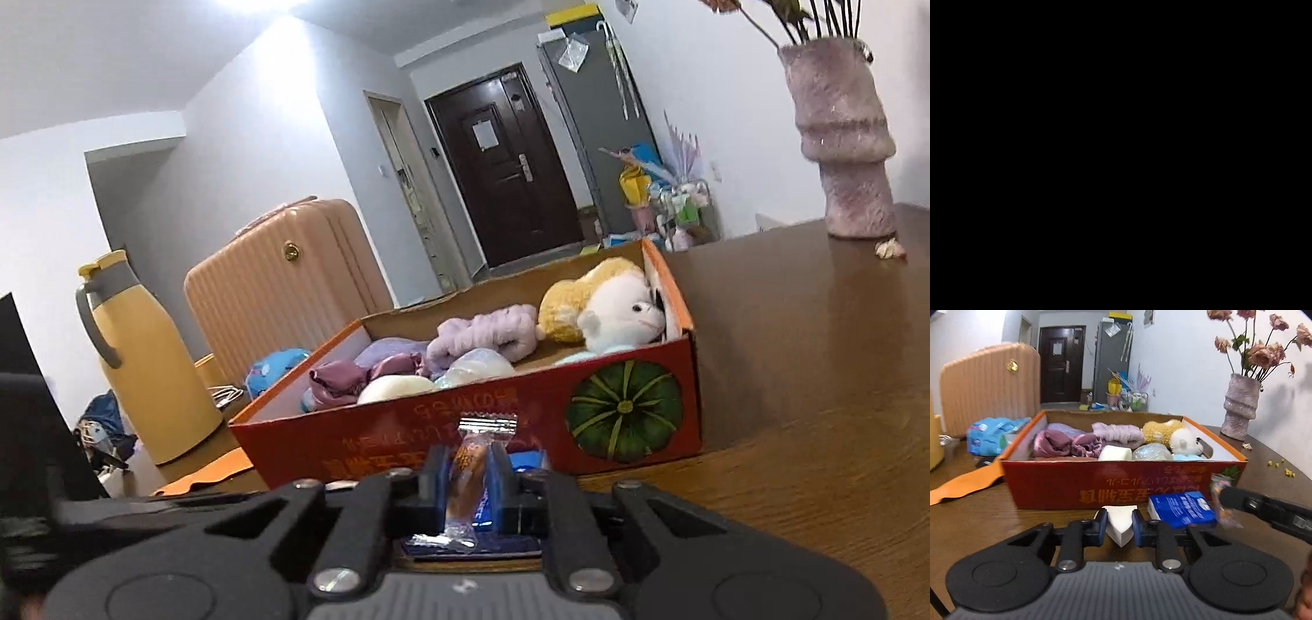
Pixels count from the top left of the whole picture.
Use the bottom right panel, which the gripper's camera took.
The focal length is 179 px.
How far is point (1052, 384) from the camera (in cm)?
390.0
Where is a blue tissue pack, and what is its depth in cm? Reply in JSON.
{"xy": [1182, 509], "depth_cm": 18.7}
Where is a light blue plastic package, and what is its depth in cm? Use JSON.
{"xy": [992, 435], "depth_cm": 27.5}
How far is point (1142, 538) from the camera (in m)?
0.10
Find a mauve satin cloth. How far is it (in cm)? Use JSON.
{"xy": [1064, 444], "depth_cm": 25.7}
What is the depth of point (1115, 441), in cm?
33.7
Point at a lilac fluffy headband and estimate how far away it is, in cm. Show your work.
Pixel: (1118, 433)
Edge pixels: (1092, 426), (1144, 439)
Apparent size = sqrt((1144 - 1092)^2 + (439 - 426)^2) = 54 px
Actual size ≈ 10.7 cm
Depth = focal length * actual size / apparent size = 179 * 10.7 / 54 = 35.5 cm
